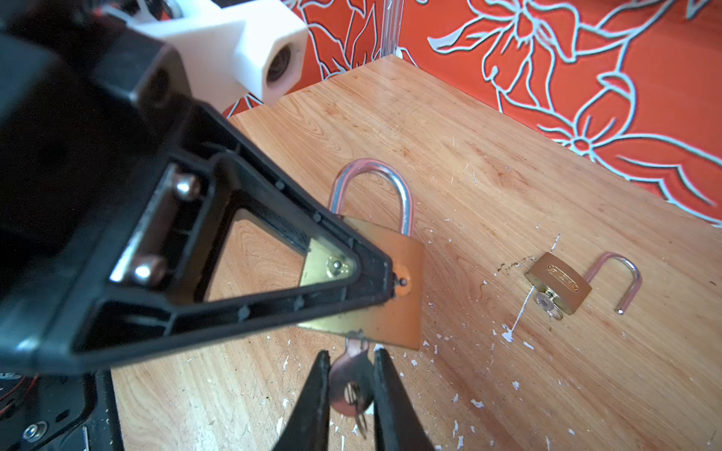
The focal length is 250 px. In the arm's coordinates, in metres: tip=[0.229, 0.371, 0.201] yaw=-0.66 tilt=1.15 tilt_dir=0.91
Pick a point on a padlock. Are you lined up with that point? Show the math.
Padlock: at (387, 323)
Where the gripper would land if it went straight down: (352, 408)
Error right in the image ≈ 0.014 m
Error up in the image ≈ 0.008 m
Image right, in the arm's axes = (cos(yaw), sin(yaw)) = (cos(-0.66), sin(-0.66)) = (0.790, -0.613)
Image up, in the arm's axes = (-sin(yaw), cos(yaw)) = (0.613, 0.790)
Move = error right × image right + error up × image up = 0.014 × (0.790, -0.613) + 0.008 × (0.613, 0.790) = (0.016, -0.002) m
New position = tip + move = (0.229, 0.371) + (0.016, -0.002) = (0.245, 0.369) m
Distance to move = √(0.016² + (-0.002)²) = 0.016 m
Lined up (within 0.02 m)? 0.016 < 0.02, so yes
